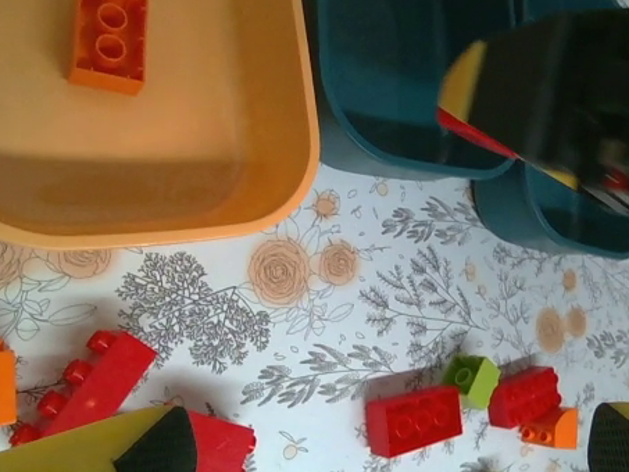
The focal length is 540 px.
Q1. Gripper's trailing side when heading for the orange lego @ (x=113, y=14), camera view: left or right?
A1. right

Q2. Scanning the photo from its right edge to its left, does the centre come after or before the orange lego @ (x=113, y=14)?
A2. before

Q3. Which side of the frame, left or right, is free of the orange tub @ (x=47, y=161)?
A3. right

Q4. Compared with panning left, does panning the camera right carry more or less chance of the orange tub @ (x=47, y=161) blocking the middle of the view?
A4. less

